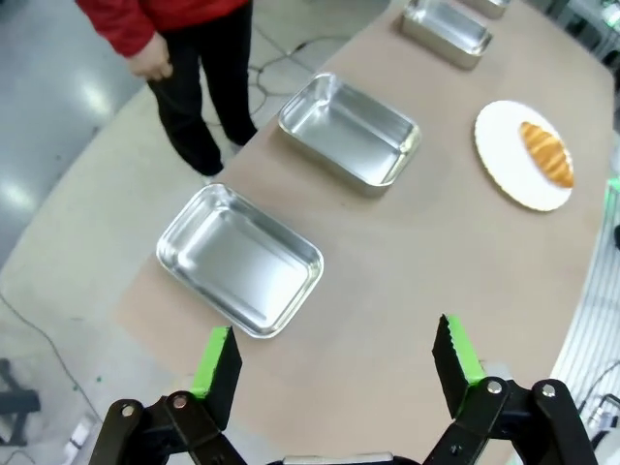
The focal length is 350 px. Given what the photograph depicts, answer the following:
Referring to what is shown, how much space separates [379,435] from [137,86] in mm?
1871

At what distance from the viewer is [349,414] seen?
1.338ft

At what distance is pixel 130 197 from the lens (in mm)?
1413

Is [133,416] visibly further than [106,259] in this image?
No

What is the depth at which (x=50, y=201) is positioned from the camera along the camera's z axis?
1.38 meters

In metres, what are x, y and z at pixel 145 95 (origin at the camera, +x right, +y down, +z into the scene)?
(-0.843, -0.728, 1.566)

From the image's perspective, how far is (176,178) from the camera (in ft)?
4.76

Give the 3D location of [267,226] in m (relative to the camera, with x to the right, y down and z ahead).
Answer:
(-0.053, -0.014, 0.439)

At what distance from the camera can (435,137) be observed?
1.760ft

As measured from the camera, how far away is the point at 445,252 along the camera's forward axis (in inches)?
18.87

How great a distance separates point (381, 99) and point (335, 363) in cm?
41.9

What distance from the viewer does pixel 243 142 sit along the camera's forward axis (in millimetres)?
1460

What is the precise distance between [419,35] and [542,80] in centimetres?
31.5

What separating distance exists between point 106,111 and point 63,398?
1403 mm

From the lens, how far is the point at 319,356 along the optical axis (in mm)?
428

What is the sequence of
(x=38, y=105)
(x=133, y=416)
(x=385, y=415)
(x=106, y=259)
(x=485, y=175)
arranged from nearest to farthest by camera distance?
(x=133, y=416) → (x=385, y=415) → (x=485, y=175) → (x=106, y=259) → (x=38, y=105)

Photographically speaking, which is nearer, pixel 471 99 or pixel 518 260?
pixel 518 260

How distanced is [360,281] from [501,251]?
230 mm

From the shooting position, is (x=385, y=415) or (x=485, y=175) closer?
(x=385, y=415)

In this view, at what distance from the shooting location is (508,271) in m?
0.48

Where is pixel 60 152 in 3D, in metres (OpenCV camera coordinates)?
(-1.287, -0.438, 1.453)

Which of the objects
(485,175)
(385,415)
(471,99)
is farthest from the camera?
(471,99)

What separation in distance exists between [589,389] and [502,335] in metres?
0.42
